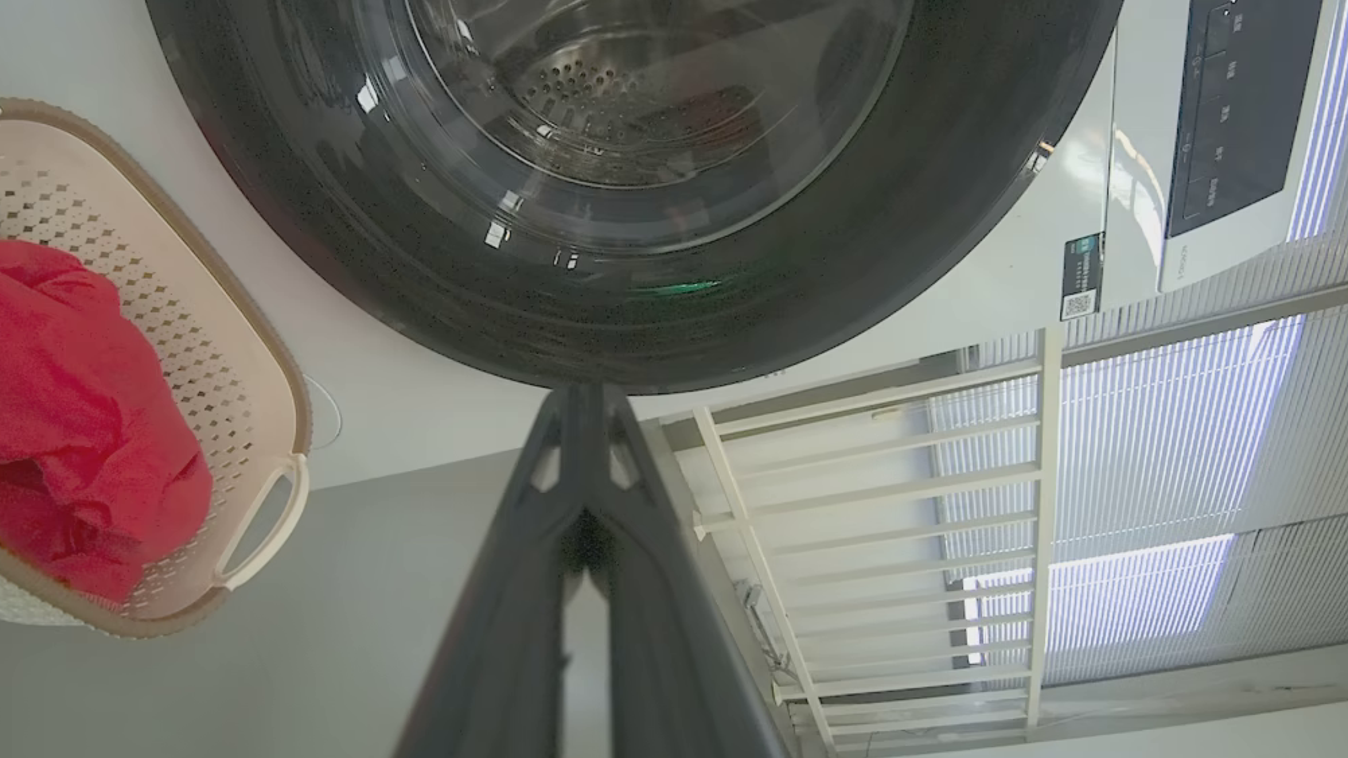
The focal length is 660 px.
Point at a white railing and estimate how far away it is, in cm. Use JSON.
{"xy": [1048, 525], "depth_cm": 191.8}
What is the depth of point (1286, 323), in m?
1.489
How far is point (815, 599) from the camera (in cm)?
234.3
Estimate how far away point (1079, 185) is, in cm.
39.3
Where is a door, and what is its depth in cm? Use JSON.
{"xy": [260, 163], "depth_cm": 38.3}
